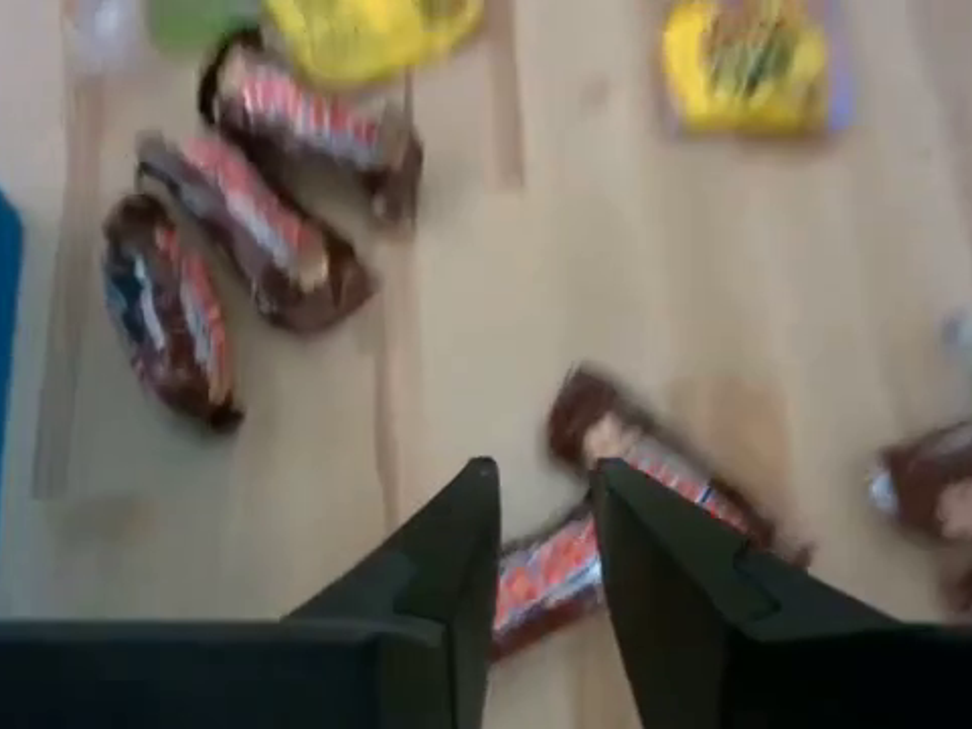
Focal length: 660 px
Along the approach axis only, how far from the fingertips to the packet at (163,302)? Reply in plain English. Still 104 mm.
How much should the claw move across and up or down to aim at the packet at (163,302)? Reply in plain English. 114 mm to the left and 5 mm up to line up with the packet at (163,302).
